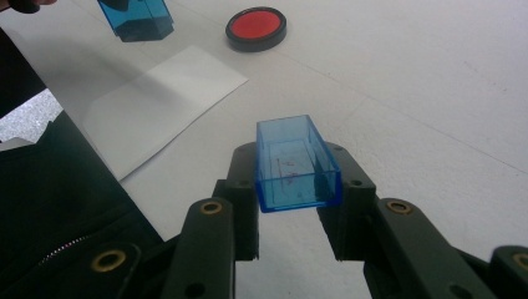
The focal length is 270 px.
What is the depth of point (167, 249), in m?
0.065
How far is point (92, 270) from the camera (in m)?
0.053
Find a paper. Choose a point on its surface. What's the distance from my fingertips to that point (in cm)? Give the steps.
Where the fingertips would meet: pixel (284, 164), depth: about 11.2 cm
Paper: pixel (136, 118), depth: about 25.9 cm
Forward = object depth - fingertip depth = 25.9 - 11.2 = 14.7 cm
Right of the fingertips: about -13.1 cm
Down from the fingertips: about -3.5 cm
Total distance = sqrt(forward^2 + right^2 + down^2) = sqrt(14.7^2 + (-13.1)^2 + (-3.5)^2) = 20.0 cm
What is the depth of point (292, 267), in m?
0.168
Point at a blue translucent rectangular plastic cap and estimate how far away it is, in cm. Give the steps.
Location: (284, 191)
Edge pixels: (256, 167), (334, 159)
Span in the image = sqrt((334 - 256)^2 + (167 - 159)^2) = 78 px
Physical span: about 2.5 cm
Distance from the camera = focal length * physical span / span in the image = 270 * 2.5 / 78 = 8.7 cm
